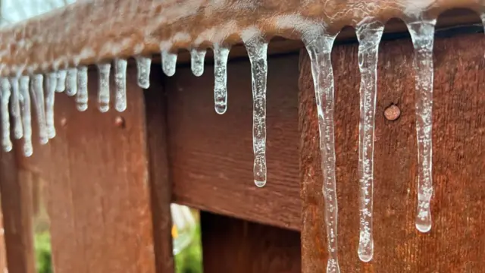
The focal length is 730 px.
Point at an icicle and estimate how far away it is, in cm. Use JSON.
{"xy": [367, 128], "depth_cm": 33.8}
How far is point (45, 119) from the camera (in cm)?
51.5
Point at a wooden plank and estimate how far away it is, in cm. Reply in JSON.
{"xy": [230, 143], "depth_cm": 43.4}
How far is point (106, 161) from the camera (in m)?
0.481
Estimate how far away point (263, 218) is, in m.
0.421
